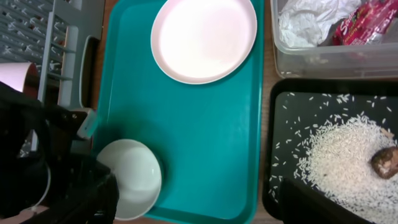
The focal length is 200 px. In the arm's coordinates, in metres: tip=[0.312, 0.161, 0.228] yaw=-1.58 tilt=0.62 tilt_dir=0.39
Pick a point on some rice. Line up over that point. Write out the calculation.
Rice: pixel (348, 154)
Spot straight below the gripper: (237, 152)
Gap right in the image ≈ 0.150 m
Gap up in the image ≈ -0.001 m
Image right, in the arm's axes = (cos(yaw), sin(yaw)) = (cos(-1.58), sin(-1.58)) = (-0.009, -1.000)
Image up, in the arm's axes = (-sin(yaw), cos(yaw)) = (1.000, -0.009)
Move = gap right × image right + gap up × image up = 0.150 × (-0.009, -1.000) + (-0.001) × (1.000, -0.009) = (-0.002, -0.150) m
Goal = tip + move = (0.312, 0.161) + (-0.002, -0.150) = (0.310, 0.011) m
Length of the move = √((-0.002)² + (-0.150)²) = 0.150 m
Lined up before the move (within 0.02 m)? 0.150 ≥ 0.02, so no
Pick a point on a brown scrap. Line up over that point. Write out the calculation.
Brown scrap: pixel (385, 163)
Spot straight below the gripper: (237, 152)
Gap right in the image ≈ 0.180 m
Gap up in the image ≈ -0.008 m
Image right, in the arm's axes = (cos(yaw), sin(yaw)) = (cos(-1.58), sin(-1.58)) = (-0.009, -1.000)
Image up, in the arm's axes = (-sin(yaw), cos(yaw)) = (1.000, -0.009)
Move = gap right × image right + gap up × image up = 0.180 × (-0.009, -1.000) + (-0.008) × (1.000, -0.009) = (-0.010, -0.180) m
Goal = tip + move = (0.312, 0.161) + (-0.010, -0.180) = (0.302, -0.019) m
Length of the move = √((-0.010)² + (-0.180)²) = 0.180 m
Lined up before the move (within 0.02 m)? 0.180 ≥ 0.02, so no
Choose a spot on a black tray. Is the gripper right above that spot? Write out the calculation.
Black tray: pixel (281, 125)
Spot straight below the gripper: (237, 152)
Gap right in the image ≈ 0.067 m
Gap up in the image ≈ 0.043 m
Image right, in the arm's axes = (cos(yaw), sin(yaw)) = (cos(-1.58), sin(-1.58)) = (-0.009, -1.000)
Image up, in the arm's axes = (-sin(yaw), cos(yaw)) = (1.000, -0.009)
Move = gap right × image right + gap up × image up = 0.067 × (-0.009, -1.000) + 0.043 × (1.000, -0.009) = (0.042, -0.067) m
Goal = tip + move = (0.312, 0.161) + (0.042, -0.067) = (0.354, 0.094) m
Length of the move = √(0.042² + (-0.067)²) = 0.079 m
Lined up (within 0.02 m)? 0.079 ≥ 0.02, so no
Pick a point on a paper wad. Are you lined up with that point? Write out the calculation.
Paper wad: pixel (309, 22)
Spot straight below the gripper: (237, 152)
Gap right in the image ≈ 0.103 m
Gap up in the image ≈ 0.178 m
Image right, in the arm's axes = (cos(yaw), sin(yaw)) = (cos(-1.58), sin(-1.58)) = (-0.009, -1.000)
Image up, in the arm's axes = (-sin(yaw), cos(yaw)) = (1.000, -0.009)
Move = gap right × image right + gap up × image up = 0.103 × (-0.009, -1.000) + 0.178 × (1.000, -0.009) = (0.177, -0.105) m
Goal = tip + move = (0.312, 0.161) + (0.177, -0.105) = (0.489, 0.056) m
Length of the move = √(0.177² + (-0.105)²) = 0.206 m
Lined up (within 0.02 m)? 0.206 ≥ 0.02, so no
